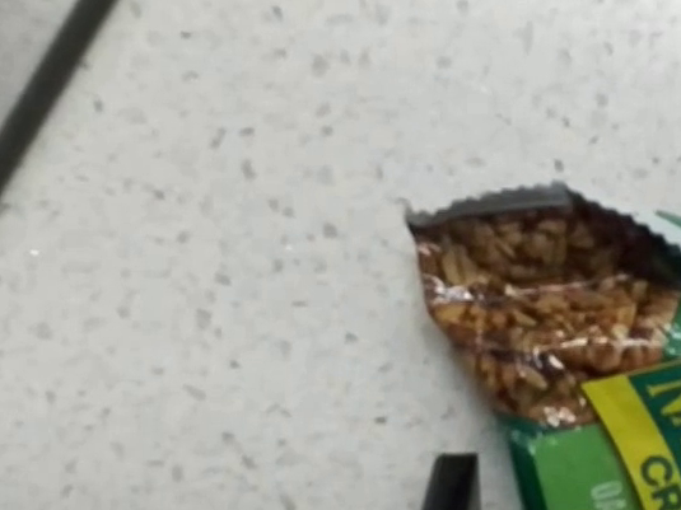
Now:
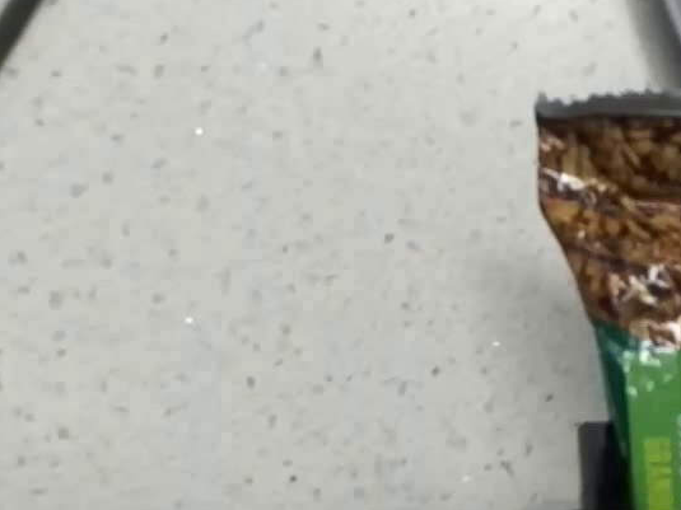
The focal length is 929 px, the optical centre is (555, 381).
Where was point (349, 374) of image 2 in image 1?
[680, 154]
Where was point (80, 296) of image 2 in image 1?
[350, 60]
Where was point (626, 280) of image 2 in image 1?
moved
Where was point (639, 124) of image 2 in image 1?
moved
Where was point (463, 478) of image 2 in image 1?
out of view
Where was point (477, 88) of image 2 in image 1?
out of view
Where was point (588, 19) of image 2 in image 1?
out of view
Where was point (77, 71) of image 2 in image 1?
out of view
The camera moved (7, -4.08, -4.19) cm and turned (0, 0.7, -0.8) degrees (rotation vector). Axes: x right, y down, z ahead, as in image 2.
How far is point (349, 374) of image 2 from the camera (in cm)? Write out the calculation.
In image 1: (680, 154)
Lens distortion: small
Corrected for the turn = (680, 154) rotated by (0, -0.7, 0.8) degrees = (672, 156)
Parallax in x = 672 - 349 = 323 px
Pixels from centre = 672 - 555 = 117 px
Depth = (focal length × move right - pixels from centre × move ahead) / parallax = (929 × 7 - 117 × (-4.19)) / 323 = (6503 - (-490.23)) / 323 = 6993.23 / 323 = 21.7 cm
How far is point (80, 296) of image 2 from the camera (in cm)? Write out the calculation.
In image 1: (350, 60)
Lens distortion: small
Corrected for the turn = (350, 60) rotated by (0, -0.7, 0.8) degrees = (343, 56)
Parallax in x = 343 - 80 = 263 px
Pixels from centre = 343 - 555 = -212 px
Depth = (focal length × move right - pixels from centre × move ahead) / parallax = (929 × 7 - (-212) × (-4.19)) / 263 = (6503 - 888.28) / 263 = 5614.72 / 263 = 21.3 cm
